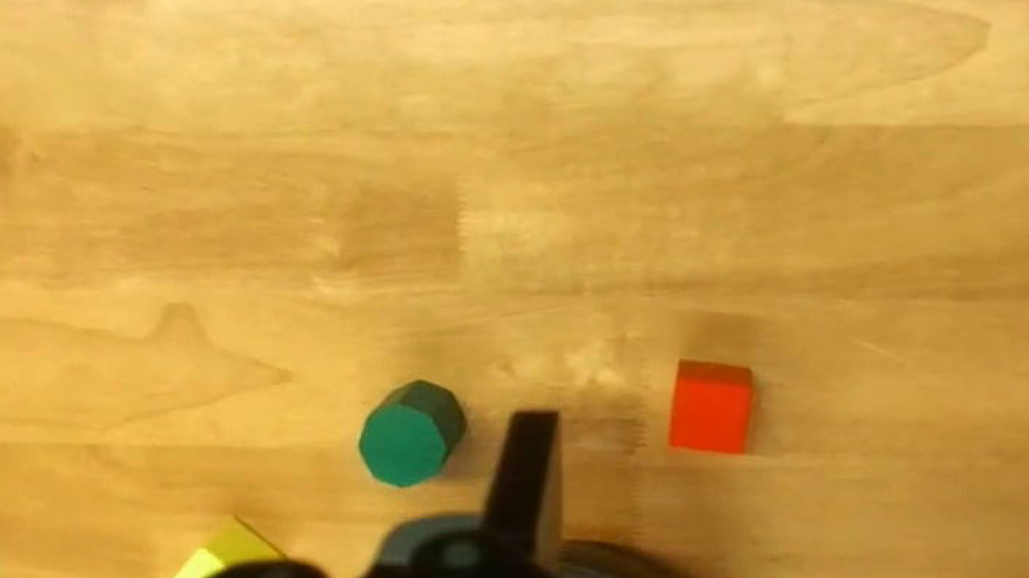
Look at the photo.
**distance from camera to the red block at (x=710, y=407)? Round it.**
approx. 0.46 meters

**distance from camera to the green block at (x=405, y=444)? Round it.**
approx. 0.47 meters

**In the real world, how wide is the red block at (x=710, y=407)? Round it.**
approx. 0.03 meters

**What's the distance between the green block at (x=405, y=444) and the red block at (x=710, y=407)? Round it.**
approx. 0.13 meters

